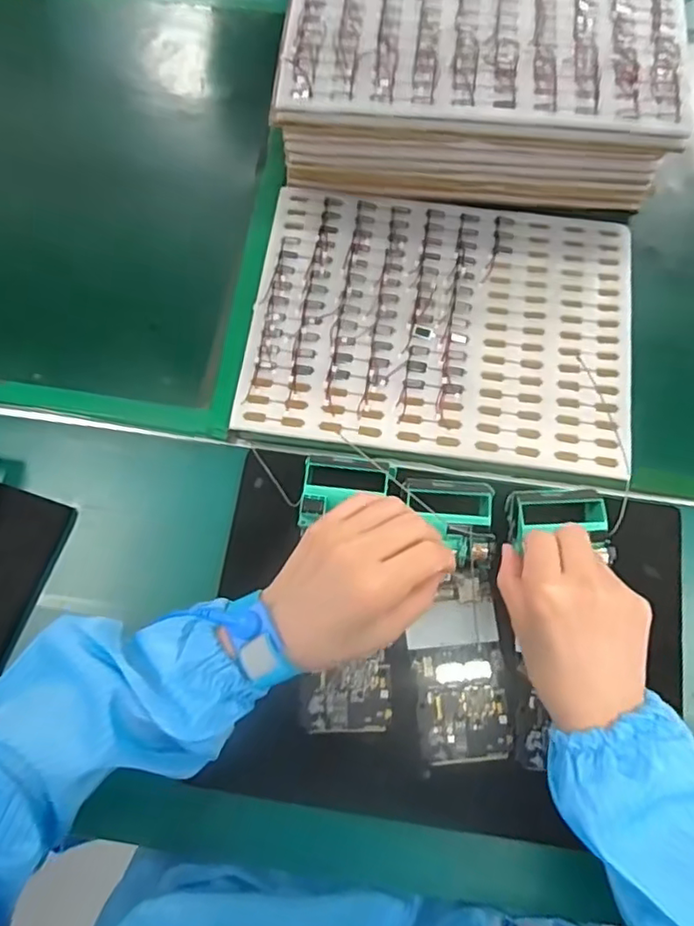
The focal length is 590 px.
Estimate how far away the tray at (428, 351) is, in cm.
51.2
